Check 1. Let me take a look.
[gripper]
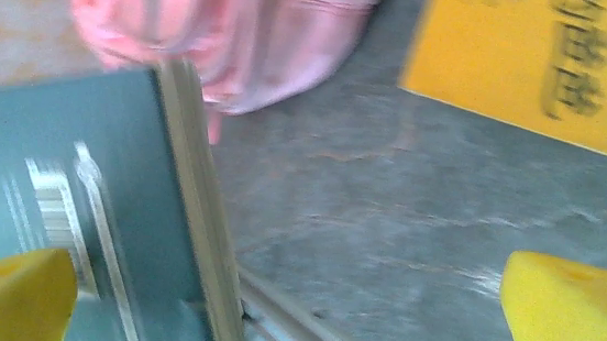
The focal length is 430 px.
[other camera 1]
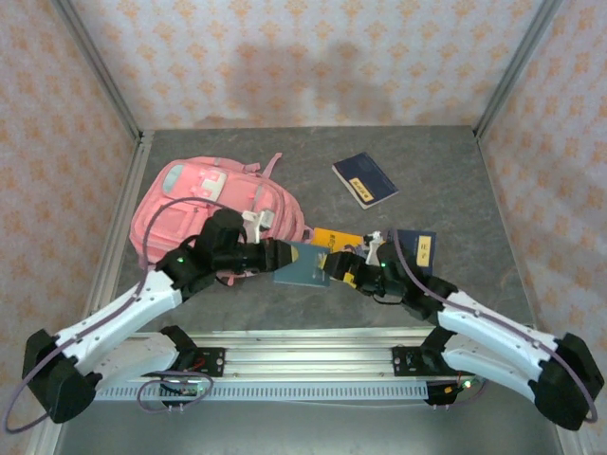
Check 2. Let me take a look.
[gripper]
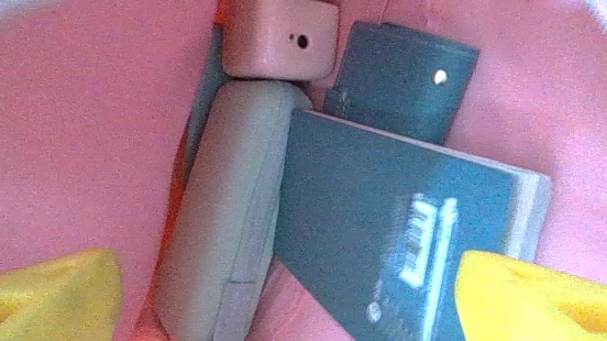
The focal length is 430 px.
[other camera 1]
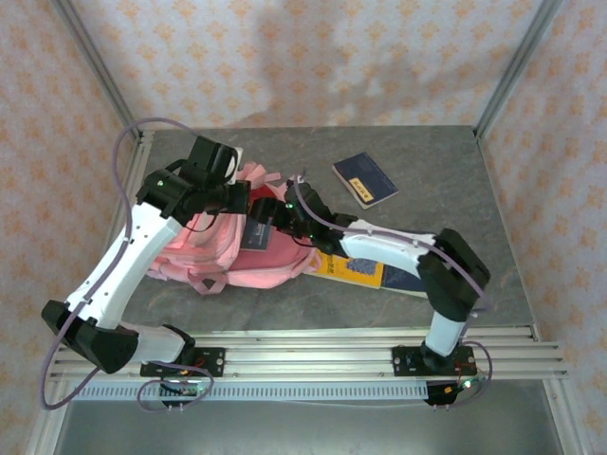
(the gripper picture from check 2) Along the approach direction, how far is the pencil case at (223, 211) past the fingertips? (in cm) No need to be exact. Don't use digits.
Thirteen centimetres
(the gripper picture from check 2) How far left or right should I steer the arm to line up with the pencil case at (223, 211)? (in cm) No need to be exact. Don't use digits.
Left: four centimetres
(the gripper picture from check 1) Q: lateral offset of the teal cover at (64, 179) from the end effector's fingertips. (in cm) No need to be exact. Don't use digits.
Left: five centimetres
